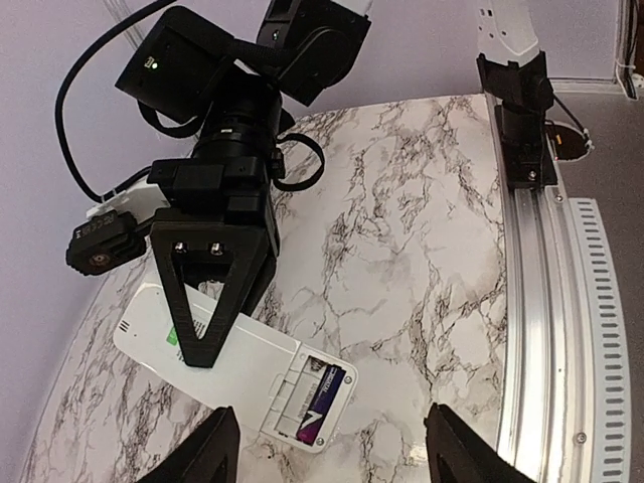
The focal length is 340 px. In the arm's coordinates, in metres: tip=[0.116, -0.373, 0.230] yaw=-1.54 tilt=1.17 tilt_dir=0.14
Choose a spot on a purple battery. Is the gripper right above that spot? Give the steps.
Purple battery: pixel (334, 374)
Going straight down, the gripper lands at: (404, 471)
Error right in the picture ~ -0.017 m
Error up in the picture ~ 0.042 m
Picture right, in the arm's axes = (cos(yaw), sin(yaw)) = (cos(-1.54), sin(-1.54)) = (0.031, -1.000)
Picture up, in the arm's axes = (-sin(yaw), cos(yaw)) = (1.000, 0.031)
Move = error right * picture right + error up * picture up = -0.017 * (0.031, -1.000) + 0.042 * (1.000, 0.031) = (0.041, 0.018) m
Target = tip + move = (0.116, -0.373) + (0.041, 0.018) = (0.157, -0.355) m
Distance to move = sqrt(0.041**2 + 0.018**2) = 0.045 m
Lined up (within 0.02 m)? 0.045 >= 0.02, so no
